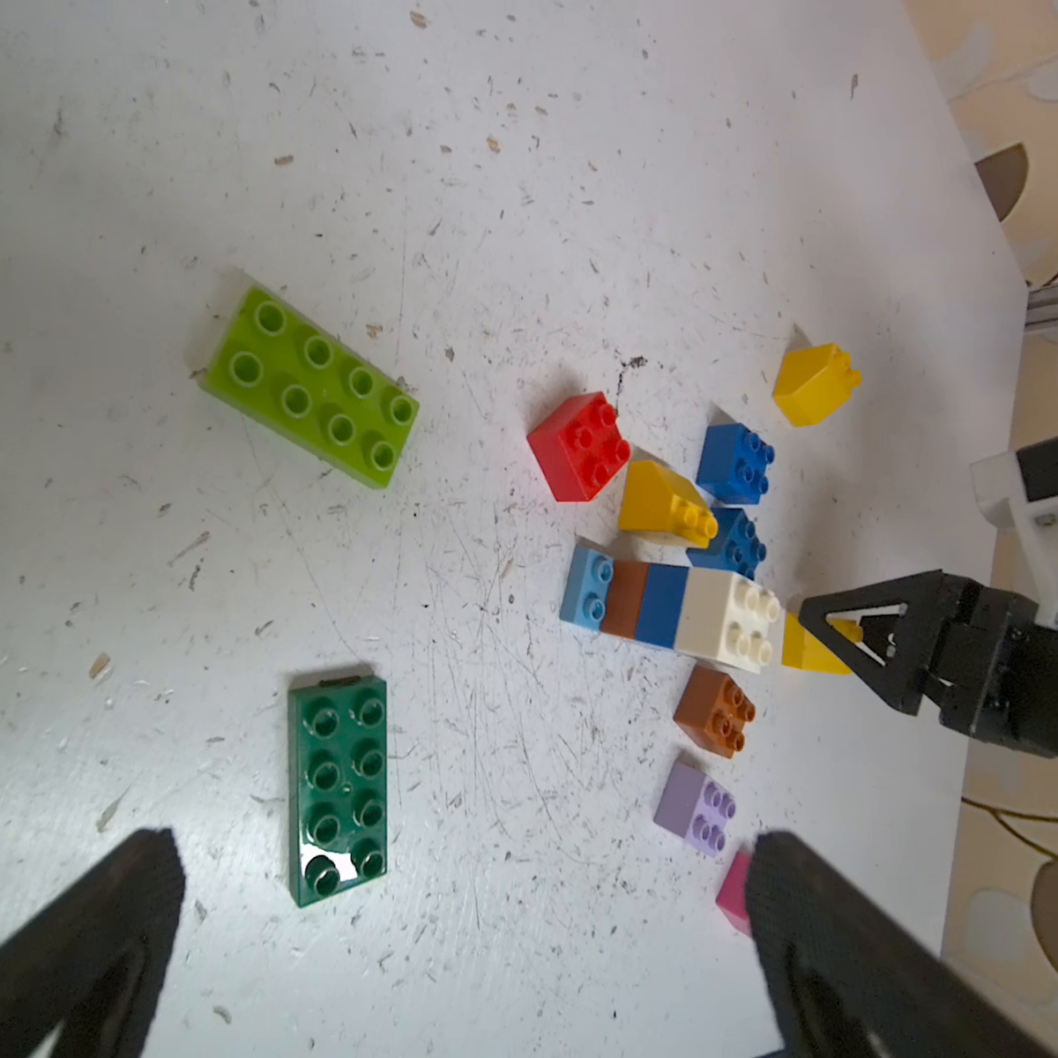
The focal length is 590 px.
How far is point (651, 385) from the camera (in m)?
0.290
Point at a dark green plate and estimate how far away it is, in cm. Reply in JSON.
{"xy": [339, 787], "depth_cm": 19.2}
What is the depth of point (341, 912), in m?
0.205
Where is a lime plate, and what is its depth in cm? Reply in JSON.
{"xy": [311, 394], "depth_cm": 18.1}
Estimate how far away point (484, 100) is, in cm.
22.8
